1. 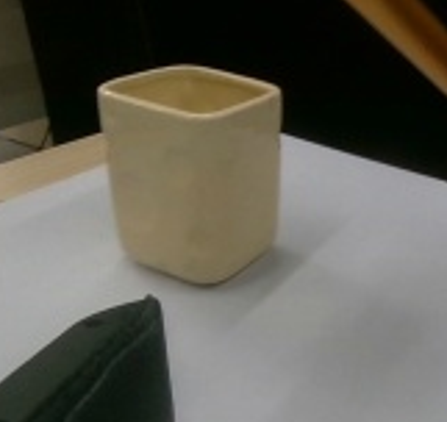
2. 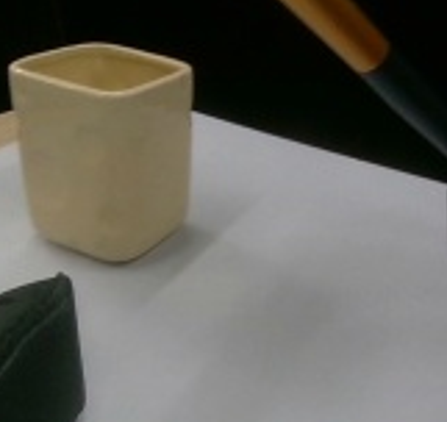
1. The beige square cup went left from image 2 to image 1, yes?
no
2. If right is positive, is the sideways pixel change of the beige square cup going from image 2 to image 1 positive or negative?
positive
